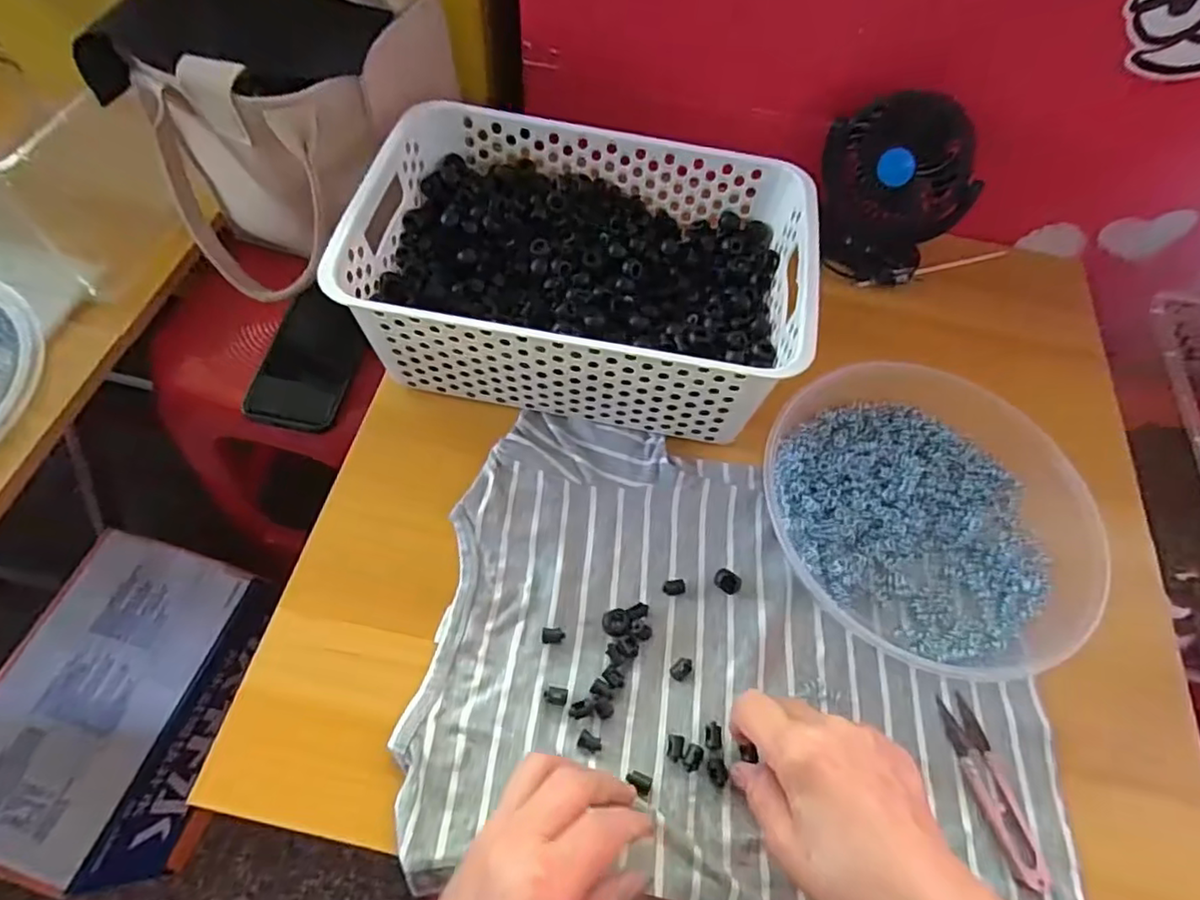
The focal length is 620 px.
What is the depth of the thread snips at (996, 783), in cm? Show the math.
Opposite edges: (939, 697), (1039, 895)
True size ≈ 13.1 cm
Size in pixels = √((1039 − 939)² + (895 − 697)²) = 222 px
Distance from the camera = focal length × true size / size in pixels = 620 × 13.1 / 222 = 36.6 cm
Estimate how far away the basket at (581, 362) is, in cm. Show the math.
Opposite edges: (321, 255), (817, 341)
True size ≈ 37.8 cm
Size in pixels = √((817 − 321)² + (341 − 255)²) = 503 px
Distance from the camera = focal length × true size / size in pixels = 620 × 37.8 / 503 = 46.6 cm
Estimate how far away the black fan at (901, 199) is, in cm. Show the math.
Opposite edges: (901, 90), (901, 283)
True size ≈ 16.2 cm
Size in pixels = 283 − 90 = 193 px
Distance from the camera = focal length × true size / size in pixels = 620 × 16.2 / 193 = 52.0 cm
